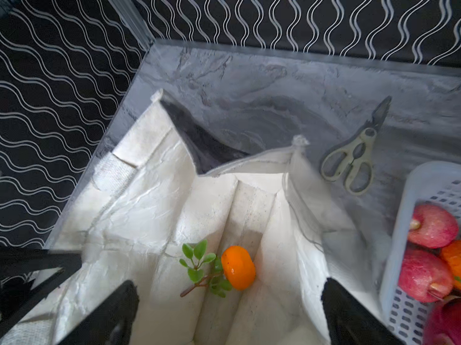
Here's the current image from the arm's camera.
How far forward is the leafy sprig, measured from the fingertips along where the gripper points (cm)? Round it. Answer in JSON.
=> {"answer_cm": 17}
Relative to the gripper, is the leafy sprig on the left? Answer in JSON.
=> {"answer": true}
